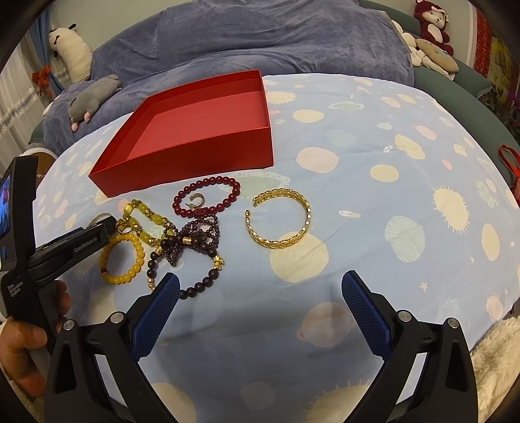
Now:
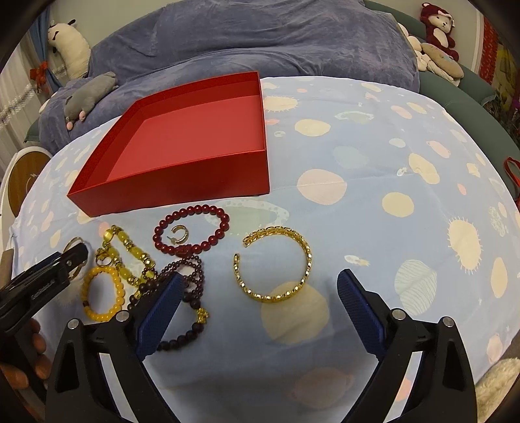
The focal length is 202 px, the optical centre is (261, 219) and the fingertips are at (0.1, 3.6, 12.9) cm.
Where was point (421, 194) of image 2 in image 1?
[406, 166]
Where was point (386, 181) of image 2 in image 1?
[374, 156]
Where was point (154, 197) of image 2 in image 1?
[170, 174]
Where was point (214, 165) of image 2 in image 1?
[224, 142]
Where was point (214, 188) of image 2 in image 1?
[224, 163]
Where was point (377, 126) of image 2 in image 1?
[366, 114]
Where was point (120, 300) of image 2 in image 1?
[139, 260]
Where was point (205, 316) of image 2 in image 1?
[220, 262]
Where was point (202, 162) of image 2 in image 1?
[212, 139]
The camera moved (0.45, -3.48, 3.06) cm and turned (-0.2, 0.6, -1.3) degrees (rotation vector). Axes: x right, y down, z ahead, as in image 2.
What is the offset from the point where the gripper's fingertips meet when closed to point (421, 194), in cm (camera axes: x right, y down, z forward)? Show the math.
Same point in image 1: (406, 166)
Lens distortion: too large to triangulate
Depth by eye ≈ 16.6 cm
Right of the camera ≈ 17.2 cm
Down from the camera ≈ -2.6 cm
Offset = (right, down, depth) − fingertips = (17.2, -2.6, 16.6) − (0.1, 3.6, 12.9) = (17.1, -6.2, 3.7) cm
Would closing now pinch that exact spot? no
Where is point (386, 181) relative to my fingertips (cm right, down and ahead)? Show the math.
Same point in image 1: (374, 156)
Lens distortion: too large to triangulate
Depth by eye ≈ 18.0 cm
Right of the camera ≈ 13.2 cm
Down from the camera ≈ -4.0 cm
Offset = (right, down, depth) − fingertips = (13.2, -4.0, 18.0) − (0.1, 3.6, 12.9) = (13.1, -7.6, 5.1) cm
Would closing now pinch that exact spot? no
